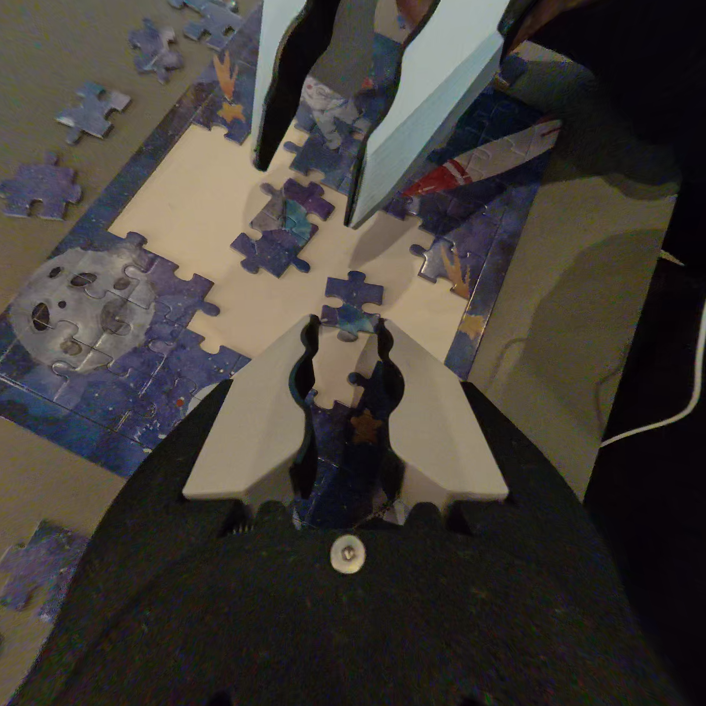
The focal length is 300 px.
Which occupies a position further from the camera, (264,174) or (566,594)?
(264,174)

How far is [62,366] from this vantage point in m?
0.14

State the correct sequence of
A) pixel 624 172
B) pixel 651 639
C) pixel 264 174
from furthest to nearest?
pixel 624 172
pixel 264 174
pixel 651 639

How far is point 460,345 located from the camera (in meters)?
0.16

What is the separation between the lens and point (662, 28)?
5.74 inches

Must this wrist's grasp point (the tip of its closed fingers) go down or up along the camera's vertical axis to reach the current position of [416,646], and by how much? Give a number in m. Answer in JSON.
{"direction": "down", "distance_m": 0.055}

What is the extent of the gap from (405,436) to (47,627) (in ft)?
0.54

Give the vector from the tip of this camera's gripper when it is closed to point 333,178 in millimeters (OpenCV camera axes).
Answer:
(-11, -88, 21)

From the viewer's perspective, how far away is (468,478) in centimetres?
6.7

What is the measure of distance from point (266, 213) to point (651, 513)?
9.35 inches

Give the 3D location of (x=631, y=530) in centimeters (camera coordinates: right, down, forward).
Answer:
(12.8, 8.1, 13.6)

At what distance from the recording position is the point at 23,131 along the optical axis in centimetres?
16.1

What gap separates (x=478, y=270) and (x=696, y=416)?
4.75 inches

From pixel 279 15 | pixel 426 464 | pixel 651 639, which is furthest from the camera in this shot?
pixel 651 639

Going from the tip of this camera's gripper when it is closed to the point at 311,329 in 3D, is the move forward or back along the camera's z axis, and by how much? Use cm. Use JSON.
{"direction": "back", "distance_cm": 2.6}

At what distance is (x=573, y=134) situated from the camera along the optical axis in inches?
7.80

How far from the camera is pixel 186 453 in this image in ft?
0.23

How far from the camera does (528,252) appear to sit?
0.575 ft

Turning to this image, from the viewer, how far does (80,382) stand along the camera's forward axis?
13.7 centimetres

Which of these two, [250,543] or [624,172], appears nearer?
[250,543]

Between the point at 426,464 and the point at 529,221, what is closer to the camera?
the point at 426,464

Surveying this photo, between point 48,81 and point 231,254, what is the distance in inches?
5.94

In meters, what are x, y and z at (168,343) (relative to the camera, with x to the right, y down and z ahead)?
(-0.090, -0.004, 0.144)

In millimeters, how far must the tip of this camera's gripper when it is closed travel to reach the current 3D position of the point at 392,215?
72

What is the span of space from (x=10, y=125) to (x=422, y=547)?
0.907ft

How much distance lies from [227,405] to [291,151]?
161mm

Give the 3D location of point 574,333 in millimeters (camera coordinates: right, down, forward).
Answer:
(125, -11, 167)
